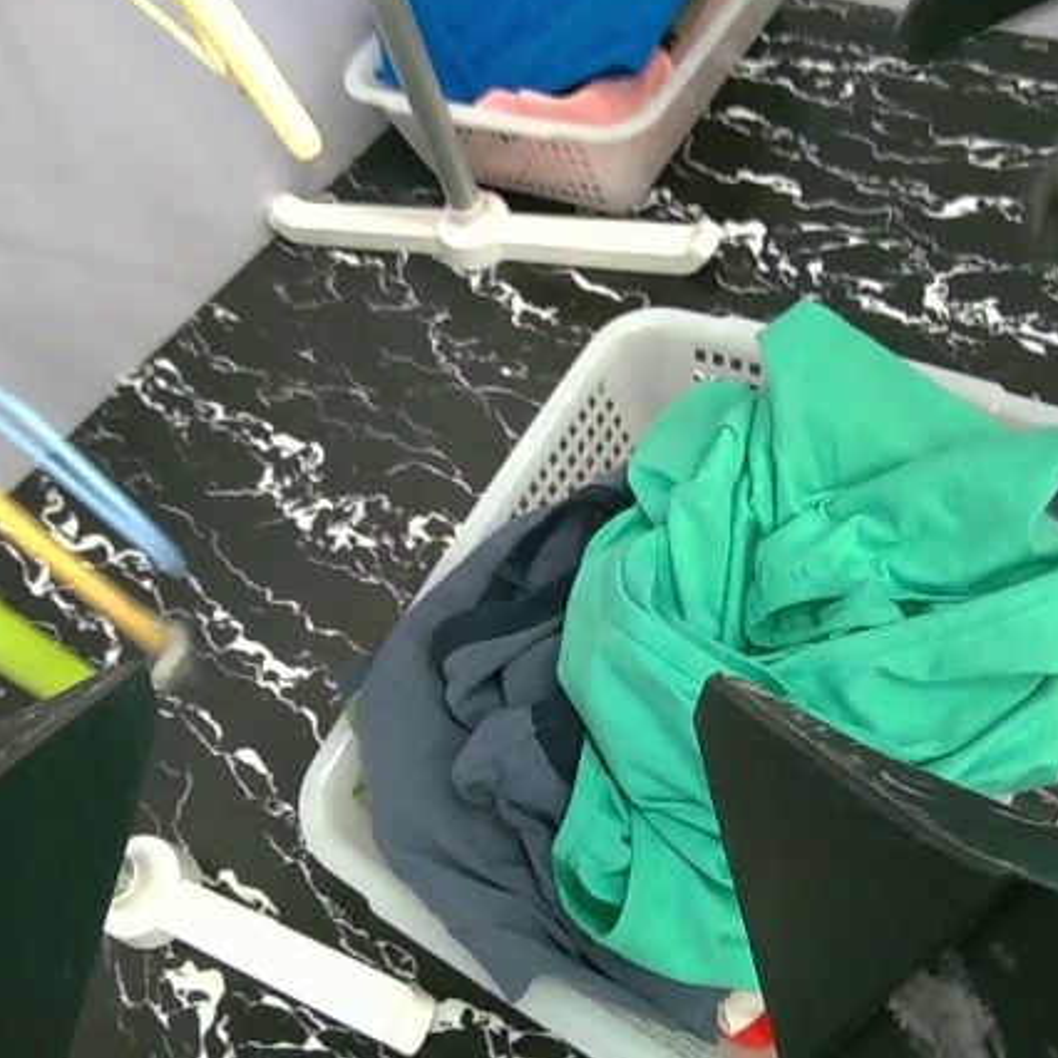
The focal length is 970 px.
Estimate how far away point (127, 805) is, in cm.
14.0
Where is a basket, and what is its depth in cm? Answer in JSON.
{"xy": [649, 356], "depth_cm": 54.6}
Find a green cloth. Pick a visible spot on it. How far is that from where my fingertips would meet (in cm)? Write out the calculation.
Where the fingertips would meet: pixel (423, 696), depth ~ 14.9 cm
Green cloth: pixel (843, 542), depth ~ 38.6 cm
Forward = object depth - fingertip depth = 38.6 - 14.9 = 23.7 cm
Right of the fingertips ~ 16.5 cm
Down from the fingertips ~ -3.0 cm
Straight-line distance = sqrt(forward**2 + right**2 + down**2) = sqrt(23.7**2 + 16.5**2 + (-3.0)**2) = 29.0 cm
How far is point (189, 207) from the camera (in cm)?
76.3
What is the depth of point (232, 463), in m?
0.717
